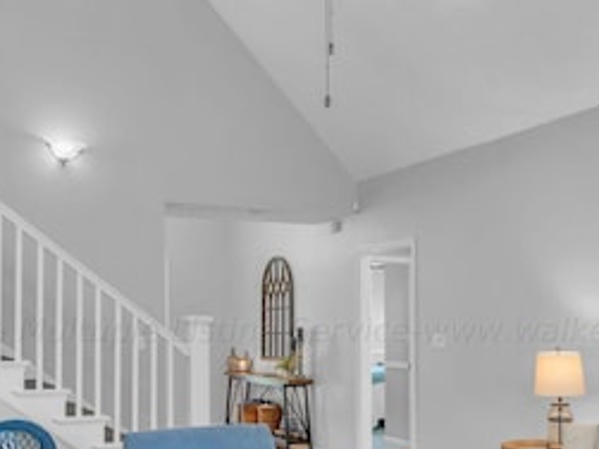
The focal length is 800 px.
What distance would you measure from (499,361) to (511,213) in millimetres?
1019

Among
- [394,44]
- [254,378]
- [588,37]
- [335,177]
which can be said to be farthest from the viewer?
[254,378]

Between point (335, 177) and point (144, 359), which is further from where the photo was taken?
point (335, 177)

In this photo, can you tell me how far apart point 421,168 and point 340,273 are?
4.73 ft

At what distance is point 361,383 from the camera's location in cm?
699

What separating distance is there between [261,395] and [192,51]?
13.5ft

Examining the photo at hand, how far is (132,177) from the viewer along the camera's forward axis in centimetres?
612

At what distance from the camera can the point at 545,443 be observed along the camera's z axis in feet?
15.3

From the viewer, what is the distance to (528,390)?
5208 mm

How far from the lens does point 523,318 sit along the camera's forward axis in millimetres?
5334

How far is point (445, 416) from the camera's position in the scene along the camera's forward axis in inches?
235

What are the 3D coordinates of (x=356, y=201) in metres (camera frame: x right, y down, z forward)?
(0.51, -0.18, 7.18)

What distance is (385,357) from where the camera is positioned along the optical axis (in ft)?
28.8

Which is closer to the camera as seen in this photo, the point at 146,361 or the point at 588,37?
the point at 588,37

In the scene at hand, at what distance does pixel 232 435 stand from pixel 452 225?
298 centimetres

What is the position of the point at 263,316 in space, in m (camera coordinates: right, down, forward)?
(-0.41, 1.06, 9.02)

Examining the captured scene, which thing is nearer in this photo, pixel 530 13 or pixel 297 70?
pixel 530 13

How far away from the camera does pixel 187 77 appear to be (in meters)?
6.36

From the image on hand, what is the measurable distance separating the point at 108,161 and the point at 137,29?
39.5 inches

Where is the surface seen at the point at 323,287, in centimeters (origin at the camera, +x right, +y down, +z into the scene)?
(23, 63, 768)

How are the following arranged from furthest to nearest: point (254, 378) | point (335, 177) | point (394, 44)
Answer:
point (254, 378) > point (335, 177) > point (394, 44)

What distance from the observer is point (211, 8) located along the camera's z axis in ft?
21.2

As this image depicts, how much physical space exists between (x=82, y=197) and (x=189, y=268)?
3752 mm
